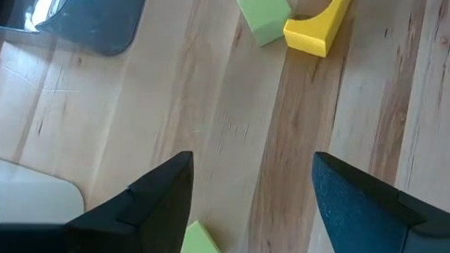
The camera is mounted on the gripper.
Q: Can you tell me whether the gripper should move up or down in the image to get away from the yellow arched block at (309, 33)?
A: down
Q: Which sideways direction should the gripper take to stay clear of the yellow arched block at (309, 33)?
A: left
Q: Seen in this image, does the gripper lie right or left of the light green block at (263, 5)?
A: left
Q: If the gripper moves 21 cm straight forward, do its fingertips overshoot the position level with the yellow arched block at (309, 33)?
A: Yes.
